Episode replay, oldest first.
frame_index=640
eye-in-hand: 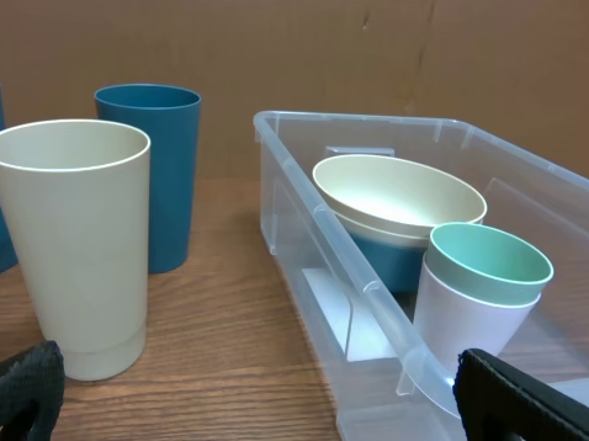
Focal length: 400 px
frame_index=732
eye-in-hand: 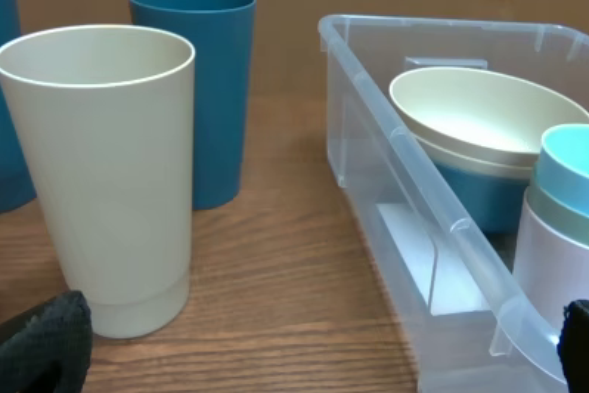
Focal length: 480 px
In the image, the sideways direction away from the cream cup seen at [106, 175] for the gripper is right.
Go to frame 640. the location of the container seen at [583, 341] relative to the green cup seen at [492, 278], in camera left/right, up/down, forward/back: 5.9 inches right, 2.9 inches down and 4.6 inches forward
